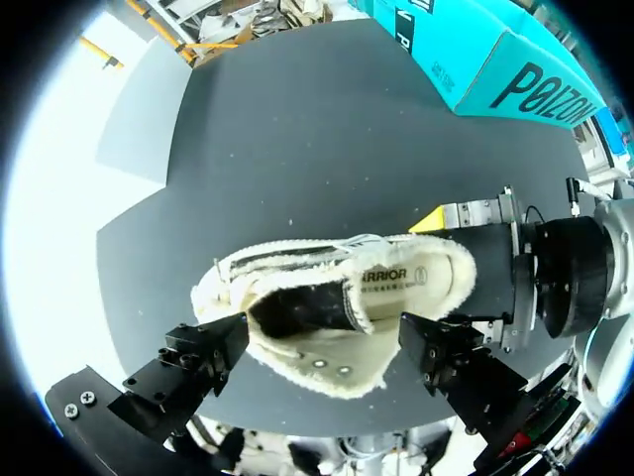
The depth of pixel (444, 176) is 19.1 centimetres.
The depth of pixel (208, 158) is 23.7 centimetres.
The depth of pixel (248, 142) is 22.8 centimetres.
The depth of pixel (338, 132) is 21.1 centimetres.
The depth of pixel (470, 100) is 15.4 centimetres.
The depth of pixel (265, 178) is 22.2 centimetres.
